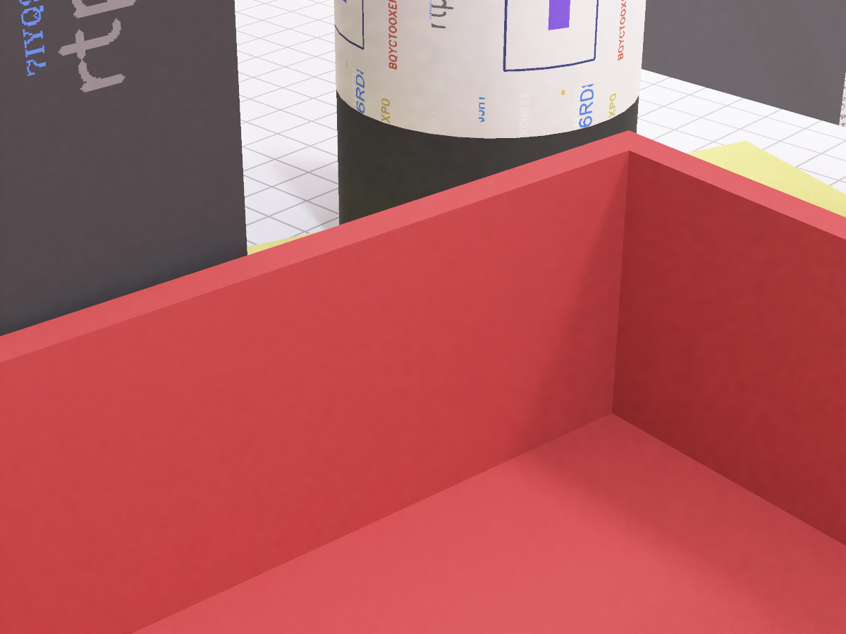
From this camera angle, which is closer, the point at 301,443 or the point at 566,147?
the point at 301,443

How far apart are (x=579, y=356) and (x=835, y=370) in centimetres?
5.7

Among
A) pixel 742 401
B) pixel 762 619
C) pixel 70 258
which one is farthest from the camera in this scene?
pixel 742 401

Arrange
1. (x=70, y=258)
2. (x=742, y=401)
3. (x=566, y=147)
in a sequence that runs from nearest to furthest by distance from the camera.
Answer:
(x=70, y=258), (x=742, y=401), (x=566, y=147)

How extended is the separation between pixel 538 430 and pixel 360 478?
0.045 meters

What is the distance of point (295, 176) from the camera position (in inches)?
18.62

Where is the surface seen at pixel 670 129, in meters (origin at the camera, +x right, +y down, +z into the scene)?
(0.075, -0.057, 0.506)

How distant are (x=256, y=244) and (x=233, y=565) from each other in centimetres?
15.3

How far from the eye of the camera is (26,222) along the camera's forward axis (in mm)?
255

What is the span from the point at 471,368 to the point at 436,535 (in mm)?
32

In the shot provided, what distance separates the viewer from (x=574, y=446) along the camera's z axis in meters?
0.337

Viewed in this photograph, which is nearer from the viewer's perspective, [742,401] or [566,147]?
[742,401]

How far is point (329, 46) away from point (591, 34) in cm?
20.6

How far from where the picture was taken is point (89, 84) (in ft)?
0.833

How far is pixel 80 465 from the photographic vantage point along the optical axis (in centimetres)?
26.4

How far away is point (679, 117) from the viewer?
0.514m

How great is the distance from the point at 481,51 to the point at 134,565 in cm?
15.3

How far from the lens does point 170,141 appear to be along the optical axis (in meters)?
0.268

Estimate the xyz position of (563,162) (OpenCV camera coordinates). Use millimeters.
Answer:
(27, -29, 316)

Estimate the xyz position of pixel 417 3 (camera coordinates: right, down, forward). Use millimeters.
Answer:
(-1, -70, 375)

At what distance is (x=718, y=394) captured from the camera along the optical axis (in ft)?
1.057

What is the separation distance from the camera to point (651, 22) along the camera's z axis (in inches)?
136.57
